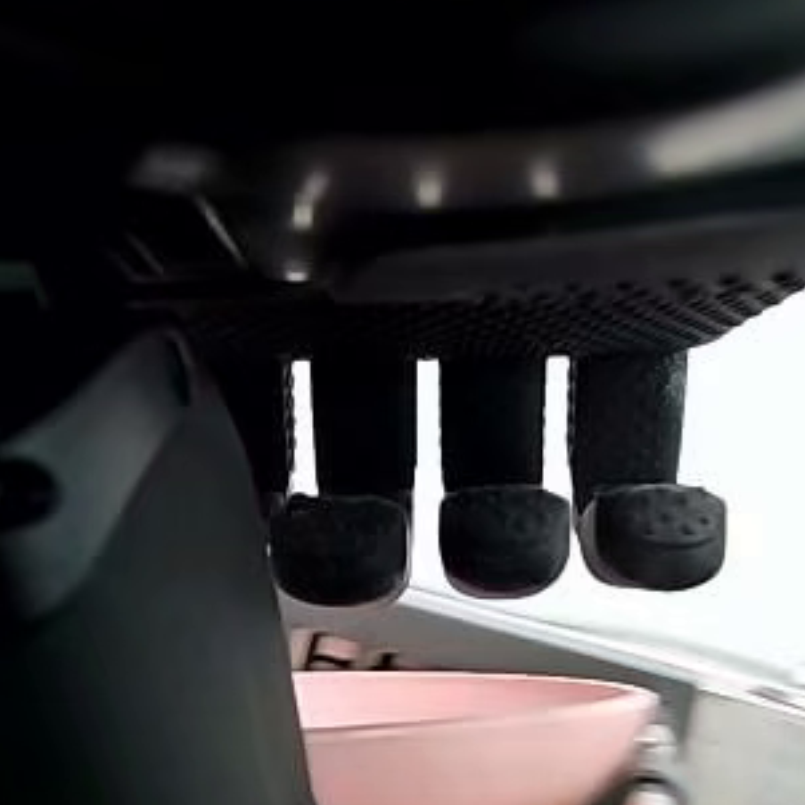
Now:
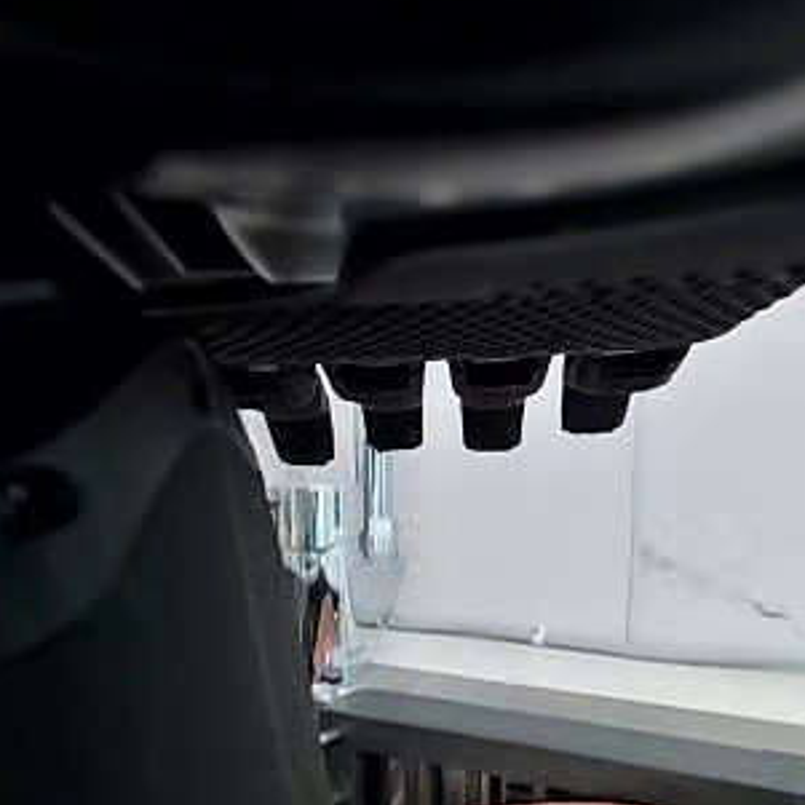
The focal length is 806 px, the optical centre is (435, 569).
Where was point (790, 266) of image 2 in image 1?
on the gripper
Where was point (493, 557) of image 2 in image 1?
hidden
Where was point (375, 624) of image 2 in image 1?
hidden
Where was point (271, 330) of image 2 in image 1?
on the gripper
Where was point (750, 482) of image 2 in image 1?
hidden
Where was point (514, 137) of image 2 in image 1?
on the gripper
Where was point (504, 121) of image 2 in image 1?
on the gripper
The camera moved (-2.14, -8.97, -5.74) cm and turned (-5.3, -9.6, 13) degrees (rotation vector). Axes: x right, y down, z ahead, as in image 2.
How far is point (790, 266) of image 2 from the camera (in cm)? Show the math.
Match in image 1: it moves with the camera, so can't triangulate
Depth ≈ 5.9 cm
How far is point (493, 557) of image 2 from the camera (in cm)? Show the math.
Match in image 1: hidden, so can't triangulate
Depth ≈ 51.3 cm
